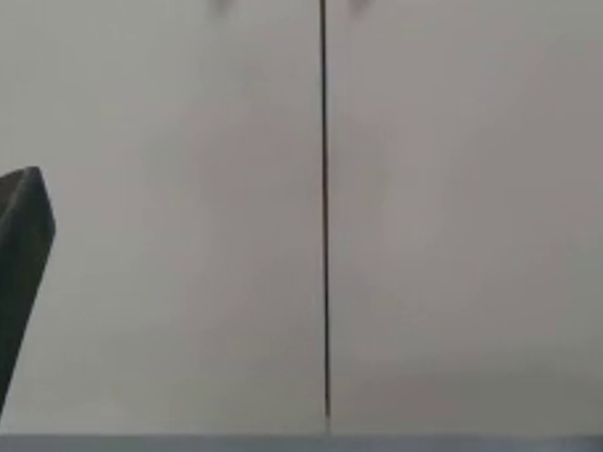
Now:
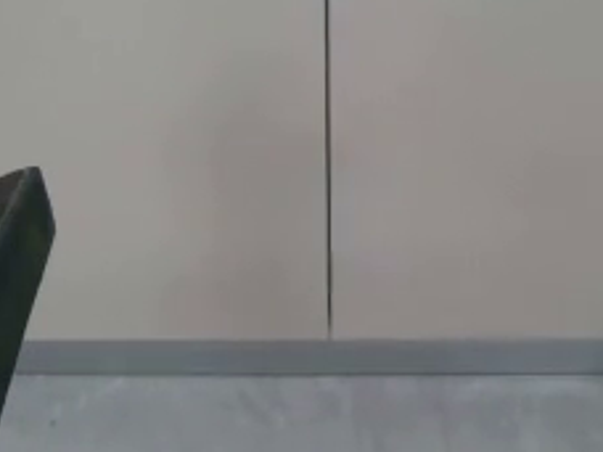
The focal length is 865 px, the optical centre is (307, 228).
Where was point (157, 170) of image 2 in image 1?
[128, 261]
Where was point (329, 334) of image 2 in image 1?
[327, 426]
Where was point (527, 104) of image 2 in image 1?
[558, 191]
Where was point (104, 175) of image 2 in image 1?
[67, 266]
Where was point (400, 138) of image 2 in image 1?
[410, 228]
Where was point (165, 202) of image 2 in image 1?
[138, 294]
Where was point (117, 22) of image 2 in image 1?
[76, 100]
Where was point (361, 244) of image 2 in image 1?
[363, 338]
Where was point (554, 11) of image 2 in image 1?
[593, 89]
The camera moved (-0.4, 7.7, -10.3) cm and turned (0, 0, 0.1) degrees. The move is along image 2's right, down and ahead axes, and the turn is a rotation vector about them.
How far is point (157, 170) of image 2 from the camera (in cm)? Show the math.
Same point in image 1: (128, 261)
Lens distortion: small
Corrected for the turn = (128, 261) rotated by (0, 0, -0.1) degrees = (128, 261)
Shift in y = 261 - 170 = 91 px
Pixels from centre = 261 - 228 = 33 px
Depth = (focal length × move down - pixels from centre × move ahead) / shift = (865 × 7.7 - 33 × (-10.3)) / 91 = (6660.5 - (-339.9)) / 91 = 7000.4 / 91 = 76.9 cm
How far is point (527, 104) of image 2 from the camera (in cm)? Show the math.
Same point in image 1: (558, 191)
Lens distortion: small
Corrected for the turn = (558, 191) rotated by (0, 0, -0.1) degrees = (558, 191)
Shift in y = 191 - 104 = 87 px
Pixels from centre = 191 - 228 = -37 px
Depth = (focal length × move down - pixels from centre × move ahead) / shift = (865 × 7.7 - (-37) × (-10.3)) / 87 = (6660.5 - 381.1) / 87 = 6279.4 / 87 = 72.2 cm
